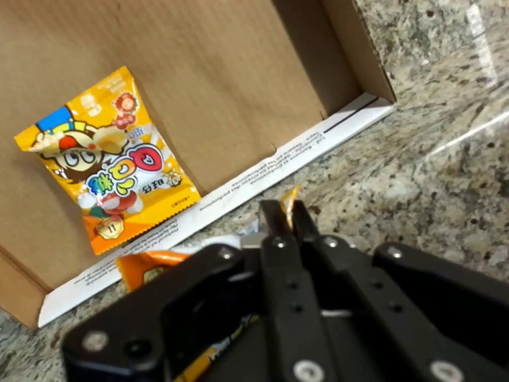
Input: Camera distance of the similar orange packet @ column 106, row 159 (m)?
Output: 0.288 m
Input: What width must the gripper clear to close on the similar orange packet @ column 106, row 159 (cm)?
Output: 8.1 cm
